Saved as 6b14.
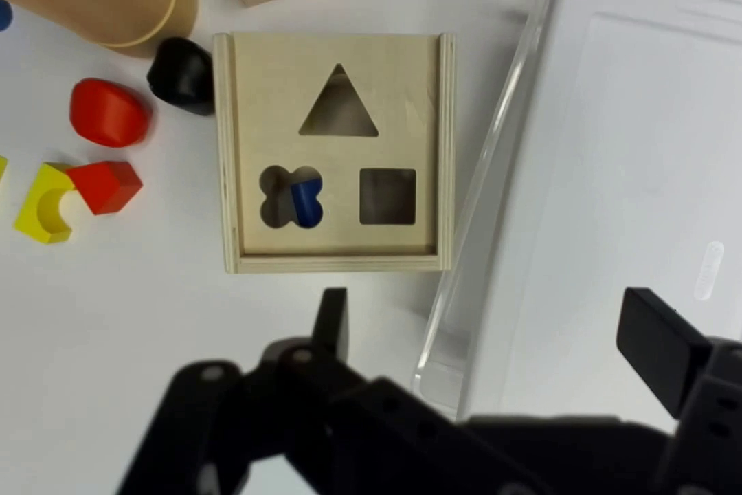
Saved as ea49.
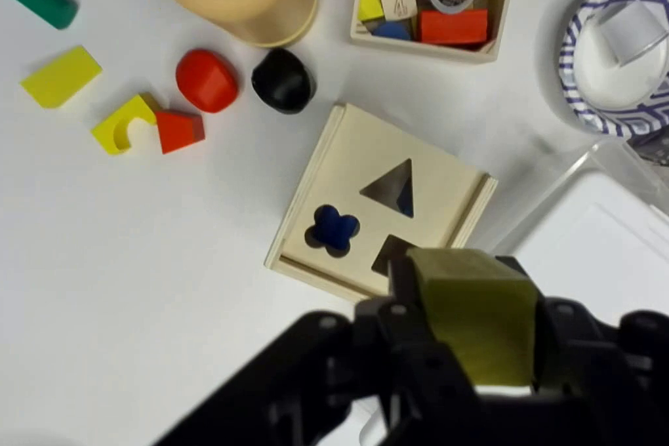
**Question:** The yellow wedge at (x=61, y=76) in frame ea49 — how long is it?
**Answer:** 6.7 cm

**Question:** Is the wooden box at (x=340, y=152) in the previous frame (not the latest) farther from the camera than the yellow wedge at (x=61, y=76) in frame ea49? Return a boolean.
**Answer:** false

